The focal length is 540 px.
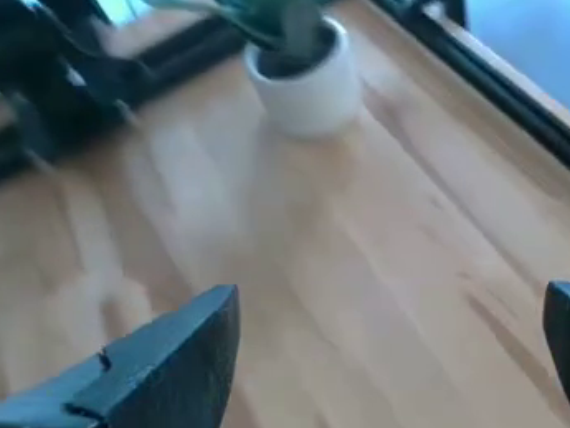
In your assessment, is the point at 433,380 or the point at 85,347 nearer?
the point at 433,380

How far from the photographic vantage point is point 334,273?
443 millimetres

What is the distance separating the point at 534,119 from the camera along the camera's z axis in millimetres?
454

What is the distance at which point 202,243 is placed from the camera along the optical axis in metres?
0.504

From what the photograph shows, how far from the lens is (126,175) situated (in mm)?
586

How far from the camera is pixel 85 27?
71.2 centimetres

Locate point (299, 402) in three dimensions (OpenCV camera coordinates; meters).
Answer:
(0.012, 0.138, 0.393)

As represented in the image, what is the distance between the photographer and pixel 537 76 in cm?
166.3

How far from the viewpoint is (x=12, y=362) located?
1.617 feet

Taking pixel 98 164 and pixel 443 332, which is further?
pixel 98 164

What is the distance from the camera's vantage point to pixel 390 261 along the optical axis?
43.3 centimetres

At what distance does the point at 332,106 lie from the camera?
20.17 inches

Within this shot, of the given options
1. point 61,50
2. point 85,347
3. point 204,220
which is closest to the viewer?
point 85,347

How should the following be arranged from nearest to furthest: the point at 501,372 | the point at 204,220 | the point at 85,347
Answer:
the point at 501,372, the point at 85,347, the point at 204,220

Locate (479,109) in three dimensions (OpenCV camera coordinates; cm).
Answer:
(18.6, -9.9, 49.2)

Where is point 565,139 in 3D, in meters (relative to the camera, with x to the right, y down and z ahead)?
(0.240, -0.064, 0.433)

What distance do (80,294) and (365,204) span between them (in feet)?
0.900

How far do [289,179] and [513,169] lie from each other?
0.204 meters

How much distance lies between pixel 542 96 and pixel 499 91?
3.9 centimetres

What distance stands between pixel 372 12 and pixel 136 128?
30.3 cm

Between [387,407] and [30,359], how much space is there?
0.314 meters

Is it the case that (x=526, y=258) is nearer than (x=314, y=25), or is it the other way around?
(x=526, y=258)

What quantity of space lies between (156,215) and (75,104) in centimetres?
17.5
